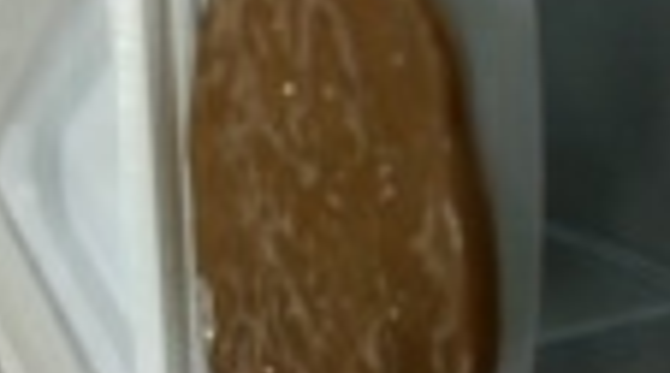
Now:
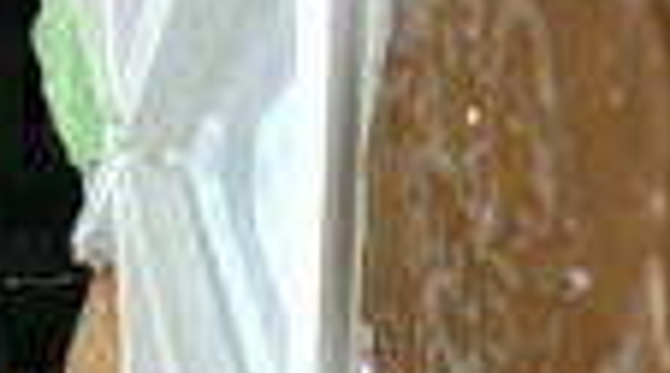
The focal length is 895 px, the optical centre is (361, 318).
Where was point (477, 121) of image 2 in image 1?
[293, 92]
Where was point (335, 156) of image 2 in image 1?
[159, 143]
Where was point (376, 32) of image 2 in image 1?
[184, 34]
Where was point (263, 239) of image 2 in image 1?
[83, 236]
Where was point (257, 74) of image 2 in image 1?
[63, 81]
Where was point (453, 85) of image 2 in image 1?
[268, 68]
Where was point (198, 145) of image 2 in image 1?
[3, 154]
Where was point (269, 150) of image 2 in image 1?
[80, 152]
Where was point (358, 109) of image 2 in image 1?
[175, 101]
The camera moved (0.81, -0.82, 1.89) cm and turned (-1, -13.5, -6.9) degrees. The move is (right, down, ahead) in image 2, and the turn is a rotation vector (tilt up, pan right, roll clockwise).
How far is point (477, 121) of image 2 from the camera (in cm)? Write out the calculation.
Same point in image 1: (293, 92)
Lens distortion: small
Without the rotation = (293, 92) rotated by (1, 13.5, 6.9) degrees = (534, 78)
Parallax in x = 534 - 477 = 57 px
Pixels from centre = 534 - 361 = 173 px
Depth = (focal length · move right - pixels from centre · move ahead) / parallax = (895 · 0.81 - 173 · 1.89) / 57 = (724.95 - 326.97) / 57 = 397.98 / 57 = 7.0 cm
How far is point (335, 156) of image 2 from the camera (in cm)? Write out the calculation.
Same point in image 1: (159, 143)
Lens distortion: small
Without the rotation = (159, 143) rotated by (1, 13.5, 6.9) degrees = (395, 121)
Parallax in x = 395 - 335 = 60 px
Pixels from centre = 395 - 361 = 34 px
Depth = (focal length · move right - pixels from centre · move ahead) / parallax = (895 · 0.81 - 34 · 1.89) / 60 = (724.95 - 64.26) / 60 = 660.69 / 60 = 11.0 cm
